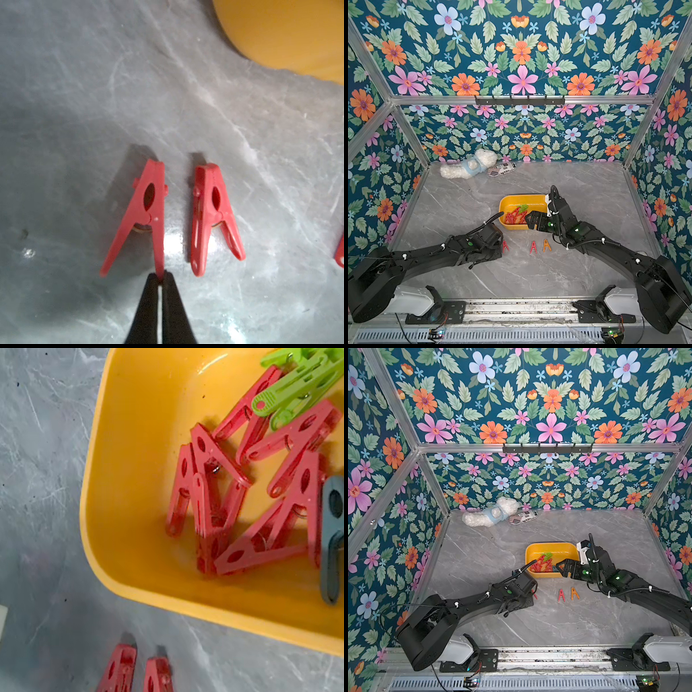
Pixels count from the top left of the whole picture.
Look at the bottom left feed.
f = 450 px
I want to know how far the surface at (127, 561) is from the camera. Reply in plain English. Depth: 25.8 cm.
I'd like the distance from the camera to the surface at (137, 674). Reply in plain English. 30.2 cm.
Report the point-to-point distance between the surface at (118, 355) and the surface at (127, 561). Reply in plain English. My estimate is 11.1 cm.
i need the depth for the surface at (87, 472)
Reply in plain English. Close to 25.5 cm.
Could you estimate how far the surface at (138, 471) is from the camera? Reply in plain English. The surface at (138, 471) sits about 28.0 cm away.
At what distance from the camera does the surface at (118, 355) appear? Reply in plain English. It's about 26.1 cm away.
Give me the difference in range between the surface at (32, 554) and the surface at (342, 497), the first being farther. Reply in plain English. The surface at (32, 554) sits 18.6 cm further back.
What distance is there between the surface at (32, 554) and the surface at (87, 472)? Reply in plain English. Somewhere around 17.1 cm.
